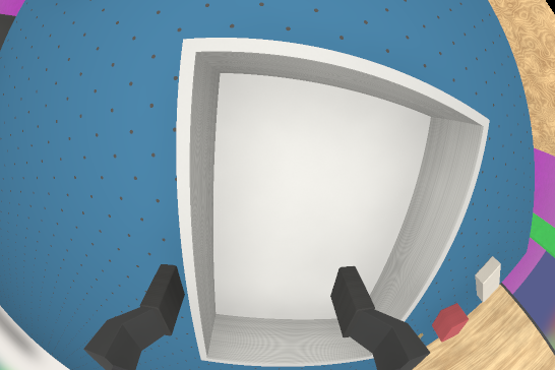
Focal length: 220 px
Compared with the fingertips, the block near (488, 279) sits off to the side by 24.7 centimeters right.
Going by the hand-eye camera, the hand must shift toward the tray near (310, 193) up.
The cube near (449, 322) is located 22.9 centimeters from the end effector's fingertips.
